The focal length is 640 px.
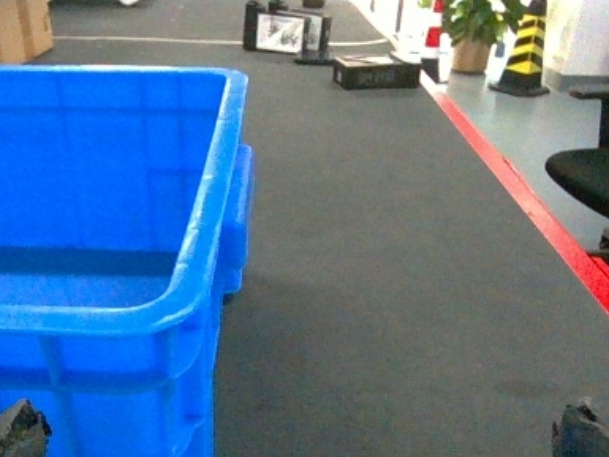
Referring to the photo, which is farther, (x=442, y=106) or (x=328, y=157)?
(x=442, y=106)

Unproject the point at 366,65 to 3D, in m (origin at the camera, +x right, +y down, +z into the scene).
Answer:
(0.099, -0.269, 1.088)

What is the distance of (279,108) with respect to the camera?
1.000 metres

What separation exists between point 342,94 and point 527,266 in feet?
1.852

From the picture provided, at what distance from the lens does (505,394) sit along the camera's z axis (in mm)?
431

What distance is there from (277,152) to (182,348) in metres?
0.625

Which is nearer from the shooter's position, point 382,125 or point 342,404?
point 342,404

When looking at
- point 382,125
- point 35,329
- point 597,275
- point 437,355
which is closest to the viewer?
point 35,329

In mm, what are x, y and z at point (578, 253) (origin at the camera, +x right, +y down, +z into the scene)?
(259, 25, 630)

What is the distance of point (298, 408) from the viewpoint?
0.401 m

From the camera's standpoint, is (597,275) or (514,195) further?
(514,195)

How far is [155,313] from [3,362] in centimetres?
5.9

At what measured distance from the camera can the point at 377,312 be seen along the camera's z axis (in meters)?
0.509

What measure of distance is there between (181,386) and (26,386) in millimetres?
56

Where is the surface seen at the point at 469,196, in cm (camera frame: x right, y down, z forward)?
(18.4, -3.5, 74.3)

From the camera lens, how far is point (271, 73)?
119.4 centimetres

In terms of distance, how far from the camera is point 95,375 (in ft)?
0.713

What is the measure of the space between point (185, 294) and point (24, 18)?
1156mm

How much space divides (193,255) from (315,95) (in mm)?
864

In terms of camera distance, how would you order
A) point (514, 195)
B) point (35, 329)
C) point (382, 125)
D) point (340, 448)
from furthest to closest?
point (382, 125)
point (514, 195)
point (340, 448)
point (35, 329)

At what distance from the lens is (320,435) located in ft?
1.249

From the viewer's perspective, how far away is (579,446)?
9.7 centimetres

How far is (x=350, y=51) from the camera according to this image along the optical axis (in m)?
1.394
